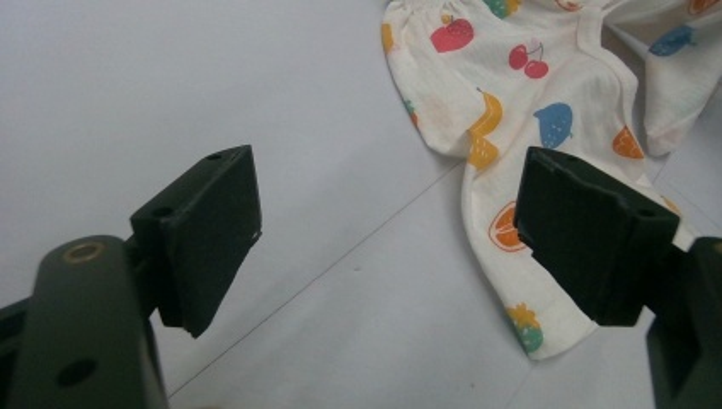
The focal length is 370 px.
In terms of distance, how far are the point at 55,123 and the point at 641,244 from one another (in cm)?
20.7

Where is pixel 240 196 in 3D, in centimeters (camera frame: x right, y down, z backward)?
(-3.1, -0.2, -9.6)

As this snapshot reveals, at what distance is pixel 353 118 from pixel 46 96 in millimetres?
139

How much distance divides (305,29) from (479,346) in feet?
0.65

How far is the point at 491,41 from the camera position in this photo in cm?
26.0

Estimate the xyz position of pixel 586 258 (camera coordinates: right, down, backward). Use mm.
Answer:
(52, 12, -83)

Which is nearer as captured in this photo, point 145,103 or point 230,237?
point 230,237

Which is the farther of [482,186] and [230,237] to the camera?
[482,186]

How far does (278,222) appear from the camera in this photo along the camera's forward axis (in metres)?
0.16

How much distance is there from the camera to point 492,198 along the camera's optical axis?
0.20 meters

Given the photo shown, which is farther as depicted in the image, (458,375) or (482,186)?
(482,186)

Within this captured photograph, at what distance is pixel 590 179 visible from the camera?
0.275 feet

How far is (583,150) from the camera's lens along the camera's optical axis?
0.23 metres

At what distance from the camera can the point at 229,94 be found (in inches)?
7.31

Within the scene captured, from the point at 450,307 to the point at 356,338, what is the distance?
0.04 meters

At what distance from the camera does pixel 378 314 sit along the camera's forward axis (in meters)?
0.15

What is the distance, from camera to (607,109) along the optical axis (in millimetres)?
235
